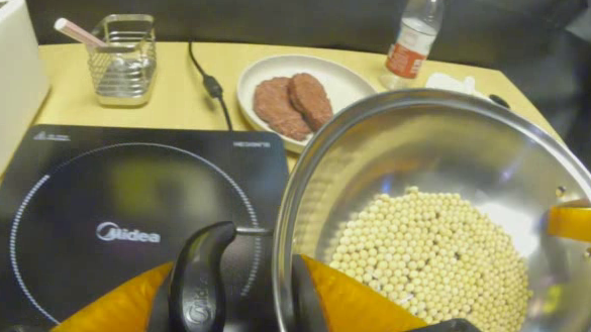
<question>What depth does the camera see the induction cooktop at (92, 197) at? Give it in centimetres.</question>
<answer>About 24.5 cm from the camera.</answer>
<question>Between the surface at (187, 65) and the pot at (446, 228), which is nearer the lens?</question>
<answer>Should be the pot at (446, 228).</answer>
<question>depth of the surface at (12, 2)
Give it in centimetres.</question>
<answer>23.8 cm.</answer>
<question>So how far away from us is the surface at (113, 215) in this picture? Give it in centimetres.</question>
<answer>I'd say 24.0 cm.</answer>
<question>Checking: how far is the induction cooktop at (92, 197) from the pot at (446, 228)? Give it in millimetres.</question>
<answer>Looks like 306 mm.</answer>
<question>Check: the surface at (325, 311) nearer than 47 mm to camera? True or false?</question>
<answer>false</answer>
